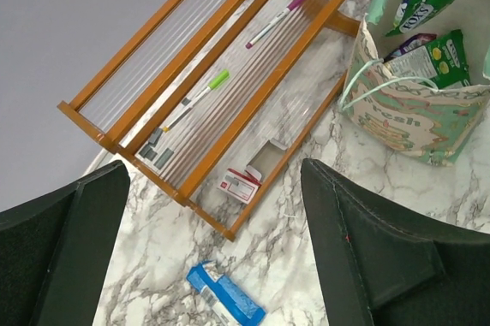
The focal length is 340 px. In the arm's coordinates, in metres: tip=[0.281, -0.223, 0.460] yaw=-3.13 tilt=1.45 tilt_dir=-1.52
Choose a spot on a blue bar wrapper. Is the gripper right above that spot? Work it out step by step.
Blue bar wrapper: pixel (228, 300)
Going straight down, the gripper lands at: (308, 286)
Gap right in the picture ≈ -0.121 m
Gap up in the picture ≈ -0.017 m
Picture right, in the arm's axes = (cos(yaw), sin(yaw)) = (cos(-3.13), sin(-3.13)) = (-1.000, -0.012)
Picture up, in the arm's axes = (-sin(yaw), cos(yaw)) = (0.012, -1.000)
Move = gap right × picture right + gap up × picture up = -0.121 × (-1.000, -0.012) + (-0.017) × (0.012, -1.000) = (0.121, 0.018) m
New position = tip + move = (0.281, -0.223) + (0.121, 0.018) = (0.402, -0.205) m
Distance to move = √(0.121² + 0.018²) = 0.122 m
Lined up (within 0.02 m)? 0.122 ≥ 0.02, so no
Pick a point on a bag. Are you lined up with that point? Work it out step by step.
Bag: pixel (426, 122)
Going straight down, the gripper lands at: (308, 286)
Gap right in the picture ≈ 0.187 m
Gap up in the picture ≈ 0.167 m
Picture right, in the arm's axes = (cos(yaw), sin(yaw)) = (cos(-3.13), sin(-3.13)) = (-1.000, -0.012)
Picture up, in the arm's axes = (-sin(yaw), cos(yaw)) = (0.012, -1.000)
Move = gap right × picture right + gap up × picture up = 0.187 × (-1.000, -0.012) + 0.167 × (0.012, -1.000) = (-0.185, -0.169) m
New position = tip + move = (0.281, -0.223) + (-0.185, -0.169) = (0.096, -0.392) m
Distance to move = √((-0.185)² + (-0.169)²) = 0.251 m
Lined up (within 0.02 m)? 0.251 ≥ 0.02, so no
